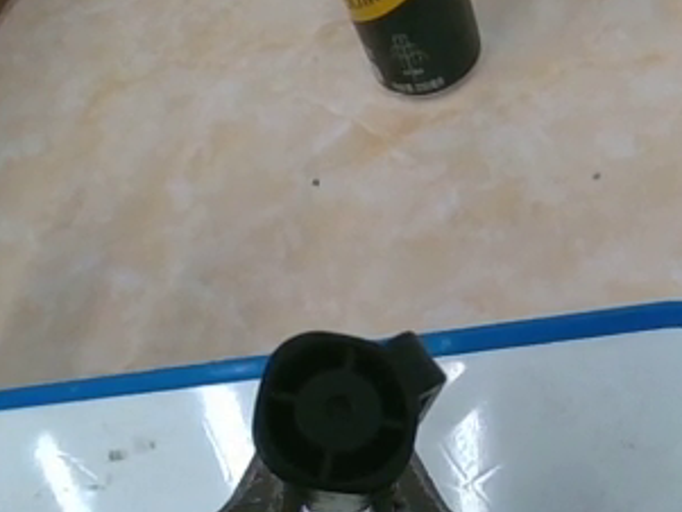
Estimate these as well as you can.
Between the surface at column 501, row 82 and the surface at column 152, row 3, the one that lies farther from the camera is the surface at column 152, row 3.
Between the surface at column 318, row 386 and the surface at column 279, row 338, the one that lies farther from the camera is the surface at column 279, row 338.
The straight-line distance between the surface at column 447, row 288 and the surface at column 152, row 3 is 0.315 m.
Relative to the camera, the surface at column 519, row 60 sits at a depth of 0.452 m.
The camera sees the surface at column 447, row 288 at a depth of 0.393 m.
